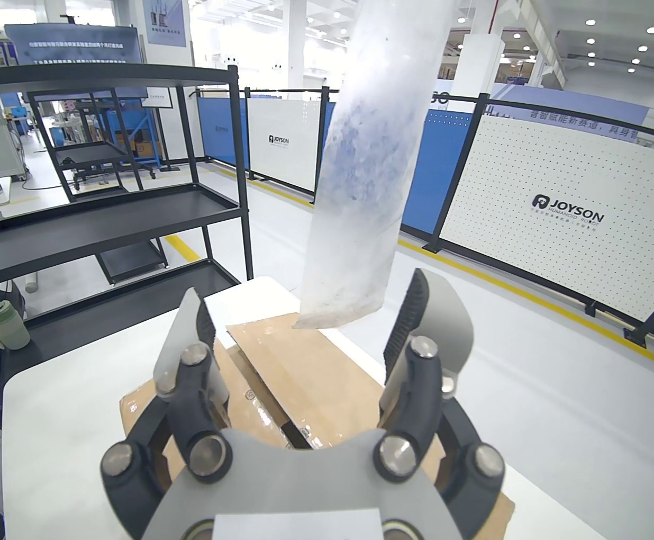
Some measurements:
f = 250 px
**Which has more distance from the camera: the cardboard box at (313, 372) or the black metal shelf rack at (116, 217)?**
Looks like the black metal shelf rack.

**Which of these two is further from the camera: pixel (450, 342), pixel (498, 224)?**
Pixel (498, 224) is farther.

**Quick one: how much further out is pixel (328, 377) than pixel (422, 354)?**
19.9 cm farther.

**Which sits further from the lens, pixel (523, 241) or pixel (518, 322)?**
Pixel (523, 241), I'd say.

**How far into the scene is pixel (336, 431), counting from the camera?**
About 22.2 cm.

